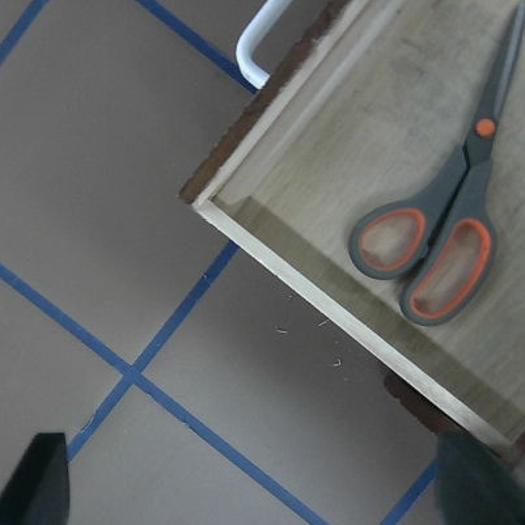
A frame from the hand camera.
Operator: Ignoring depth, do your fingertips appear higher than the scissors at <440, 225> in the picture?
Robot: No.
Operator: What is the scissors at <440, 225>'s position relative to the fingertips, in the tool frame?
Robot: Right: 4.8 inches / up: 2.5 inches / forward: 7.5 inches.
